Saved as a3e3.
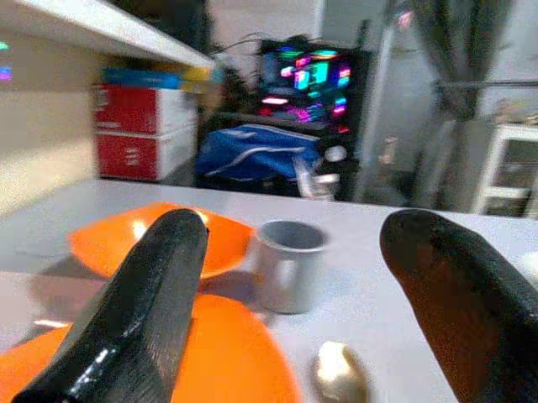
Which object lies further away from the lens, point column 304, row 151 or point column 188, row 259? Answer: point column 304, row 151
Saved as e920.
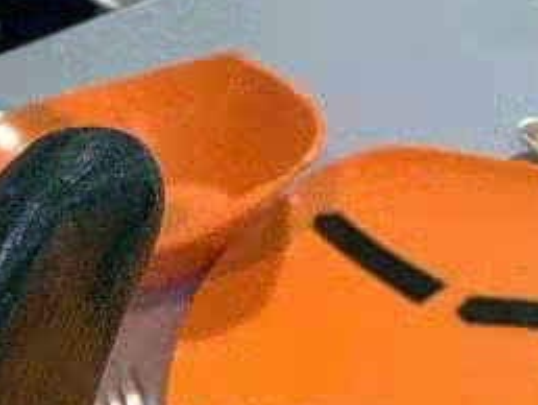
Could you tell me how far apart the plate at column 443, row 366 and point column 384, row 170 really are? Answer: 132 mm
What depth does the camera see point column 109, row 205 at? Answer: 89 mm
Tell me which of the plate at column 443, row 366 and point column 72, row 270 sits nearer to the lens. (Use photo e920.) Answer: point column 72, row 270
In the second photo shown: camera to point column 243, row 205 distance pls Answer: 357 mm
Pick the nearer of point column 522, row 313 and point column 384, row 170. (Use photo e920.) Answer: point column 522, row 313
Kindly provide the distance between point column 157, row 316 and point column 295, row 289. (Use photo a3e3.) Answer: 301 mm
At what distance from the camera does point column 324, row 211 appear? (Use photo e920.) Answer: 414 mm
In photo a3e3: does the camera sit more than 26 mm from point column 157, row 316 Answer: yes
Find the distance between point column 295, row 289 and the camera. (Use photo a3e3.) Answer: 349 mm
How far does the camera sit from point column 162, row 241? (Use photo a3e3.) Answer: 74 mm
